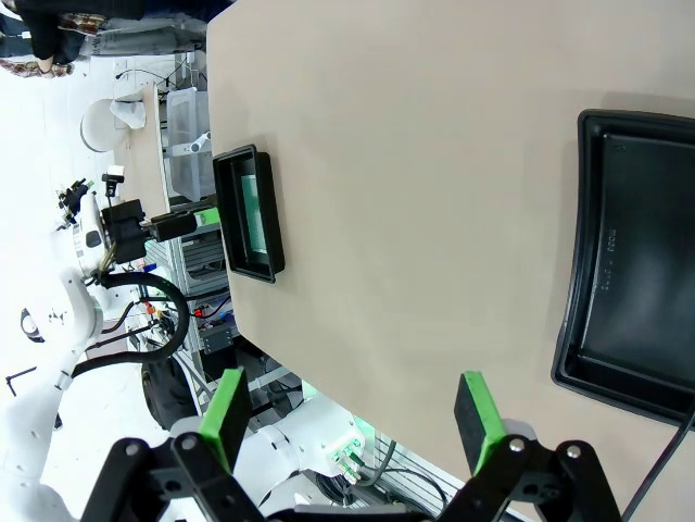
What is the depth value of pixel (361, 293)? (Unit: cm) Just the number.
43.9
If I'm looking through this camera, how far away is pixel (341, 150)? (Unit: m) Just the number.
0.401
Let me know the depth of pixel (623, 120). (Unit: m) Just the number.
0.173
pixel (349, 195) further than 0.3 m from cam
Yes.
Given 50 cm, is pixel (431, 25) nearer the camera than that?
Yes.
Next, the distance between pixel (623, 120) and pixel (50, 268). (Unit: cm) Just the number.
62.6
